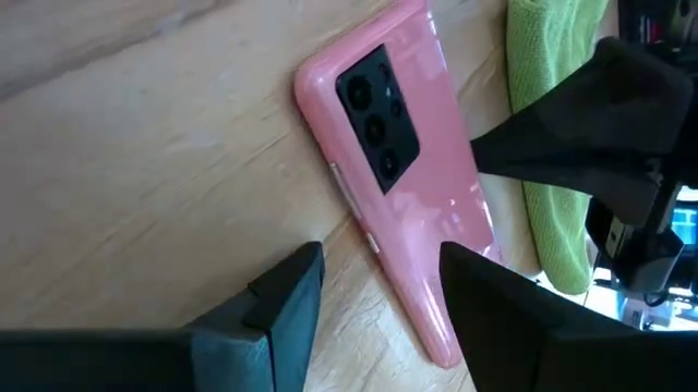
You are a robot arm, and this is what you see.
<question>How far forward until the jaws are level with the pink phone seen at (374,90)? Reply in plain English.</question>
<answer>The pink phone seen at (374,90): 1.7 cm.</answer>
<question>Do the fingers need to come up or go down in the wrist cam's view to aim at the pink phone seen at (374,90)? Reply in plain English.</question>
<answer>Move up in the image.</answer>
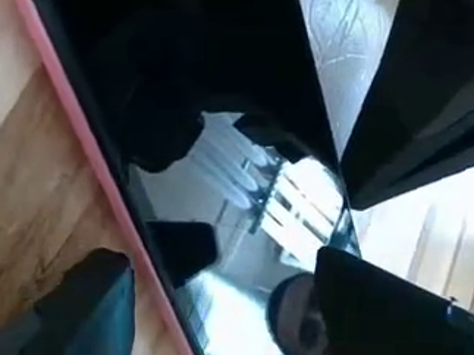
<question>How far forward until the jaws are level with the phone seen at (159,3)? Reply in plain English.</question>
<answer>The phone seen at (159,3): 1.0 cm.</answer>
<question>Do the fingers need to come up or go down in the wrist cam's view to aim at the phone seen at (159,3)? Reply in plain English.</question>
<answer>Move up in the image.</answer>
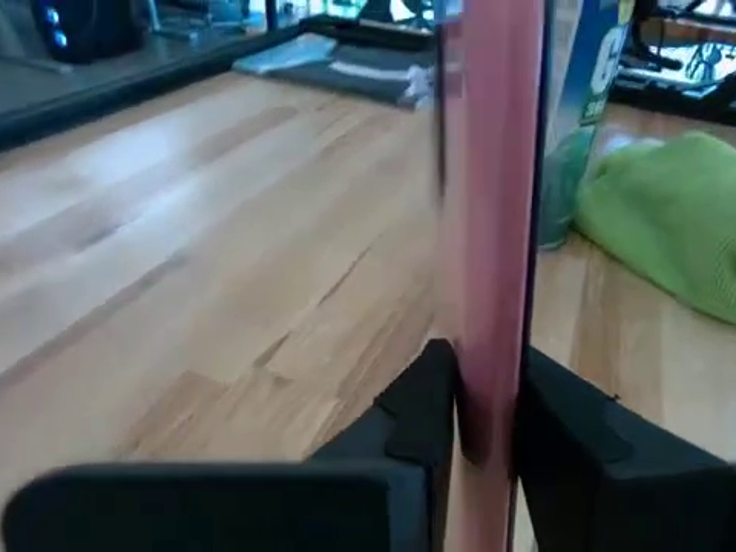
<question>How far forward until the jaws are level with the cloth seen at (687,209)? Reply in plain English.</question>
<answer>The cloth seen at (687,209): 17.5 cm.</answer>
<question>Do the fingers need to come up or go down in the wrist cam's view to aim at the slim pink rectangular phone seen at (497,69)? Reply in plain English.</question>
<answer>Move up in the image.</answer>
